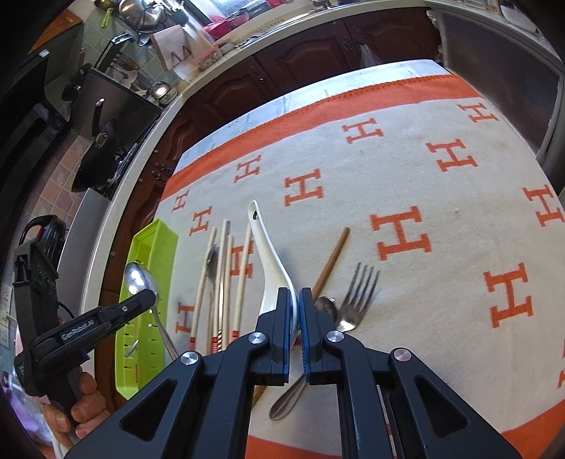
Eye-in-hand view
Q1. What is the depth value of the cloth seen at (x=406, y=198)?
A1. 7.0 inches.

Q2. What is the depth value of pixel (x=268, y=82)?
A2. 27.3 inches.

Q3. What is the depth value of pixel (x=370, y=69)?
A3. 12.0 inches.

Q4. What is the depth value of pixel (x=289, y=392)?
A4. 6.1 inches.

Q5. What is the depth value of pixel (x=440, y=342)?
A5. 4.7 inches.

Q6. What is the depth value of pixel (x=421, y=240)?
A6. 6.2 inches.

